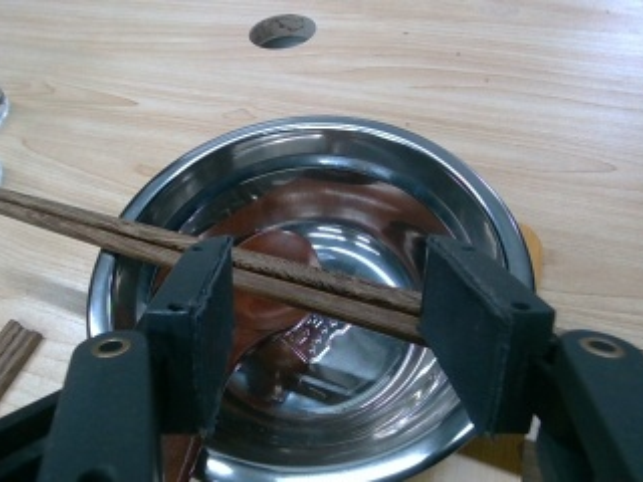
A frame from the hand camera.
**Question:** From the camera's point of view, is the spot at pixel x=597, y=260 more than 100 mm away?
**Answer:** Yep

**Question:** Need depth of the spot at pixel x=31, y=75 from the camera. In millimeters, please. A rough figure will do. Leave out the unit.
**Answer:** 310

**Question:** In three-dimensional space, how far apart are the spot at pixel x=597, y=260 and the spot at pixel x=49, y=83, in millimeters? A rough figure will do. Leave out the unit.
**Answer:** 353

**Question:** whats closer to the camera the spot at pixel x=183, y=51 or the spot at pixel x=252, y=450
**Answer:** spot at pixel x=252, y=450

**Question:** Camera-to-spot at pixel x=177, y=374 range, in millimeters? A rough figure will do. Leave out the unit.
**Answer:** 69

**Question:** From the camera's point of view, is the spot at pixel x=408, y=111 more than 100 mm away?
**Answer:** Yep

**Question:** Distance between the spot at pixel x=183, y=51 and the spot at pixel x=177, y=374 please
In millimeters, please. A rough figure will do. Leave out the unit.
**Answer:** 302

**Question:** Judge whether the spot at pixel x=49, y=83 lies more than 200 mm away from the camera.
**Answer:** Yep

